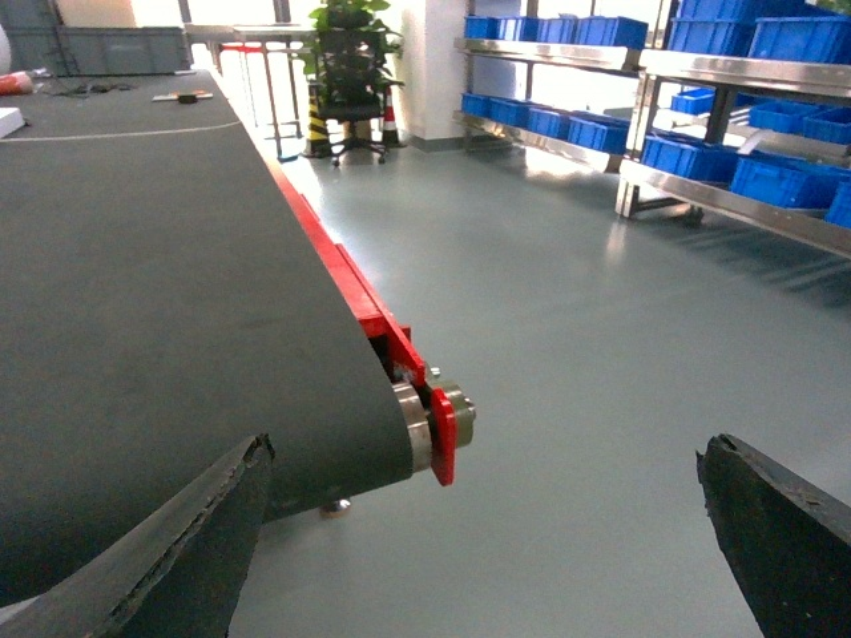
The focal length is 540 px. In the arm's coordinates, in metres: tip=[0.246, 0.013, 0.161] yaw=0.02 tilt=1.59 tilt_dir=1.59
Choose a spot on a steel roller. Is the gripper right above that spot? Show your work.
Steel roller: pixel (414, 422)
Spot straight below the gripper: below the image
Gap right in the image ~ -0.031 m
Gap up in the image ~ 0.293 m
Image right, in the arm's axes = (cos(yaw), sin(yaw)) = (cos(0.02), sin(0.02)) = (1.000, 0.020)
Image up, in the arm's axes = (-sin(yaw), cos(yaw)) = (-0.020, 1.000)
Move = gap right * image right + gap up * image up = -0.031 * (1.000, 0.020) + 0.293 * (-0.020, 1.000) = (-0.037, 0.292) m
Target = tip + move = (0.246, 0.013) + (-0.037, 0.292) = (0.209, 0.305) m
Distance to move = sqrt((-0.037)**2 + 0.292**2) = 0.294 m
Lined up (within 0.02 m)? 0.294 >= 0.02, so no
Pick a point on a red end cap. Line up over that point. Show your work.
Red end cap: pixel (444, 432)
Spot straight below the gripper: below the image
Gap right in the image ~ -0.004 m
Gap up in the image ~ 0.287 m
Image right, in the arm's axes = (cos(yaw), sin(yaw)) = (cos(0.02), sin(0.02)) = (1.000, 0.020)
Image up, in the arm's axes = (-sin(yaw), cos(yaw)) = (-0.020, 1.000)
Move = gap right * image right + gap up * image up = -0.004 * (1.000, 0.020) + 0.287 * (-0.020, 1.000) = (-0.010, 0.287) m
Target = tip + move = (0.246, 0.013) + (-0.010, 0.287) = (0.236, 0.300) m
Distance to move = sqrt((-0.010)**2 + 0.287**2) = 0.287 m
Lined up before moving (within 0.02 m)? 0.287 >= 0.02, so no
